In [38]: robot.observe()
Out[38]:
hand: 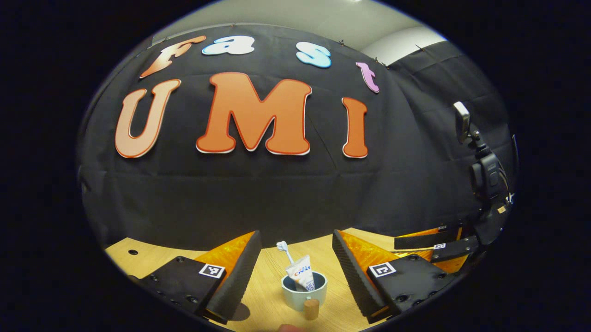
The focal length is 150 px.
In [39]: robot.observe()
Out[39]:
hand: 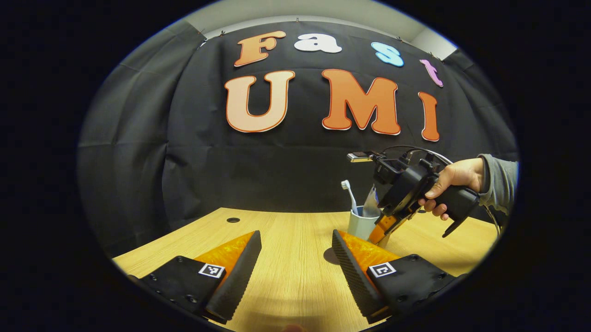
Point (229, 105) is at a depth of 58.2 cm.
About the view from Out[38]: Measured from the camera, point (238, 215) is 44.4 cm away.
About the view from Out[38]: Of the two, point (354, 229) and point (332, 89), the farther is point (354, 229).
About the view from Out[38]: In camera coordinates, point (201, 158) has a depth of 38.1 cm.
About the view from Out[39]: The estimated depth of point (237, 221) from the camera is 55.2 cm.
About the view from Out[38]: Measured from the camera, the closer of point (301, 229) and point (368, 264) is point (368, 264).
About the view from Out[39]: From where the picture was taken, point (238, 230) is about 46.7 cm away.
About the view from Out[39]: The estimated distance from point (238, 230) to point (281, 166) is 34.8 cm.
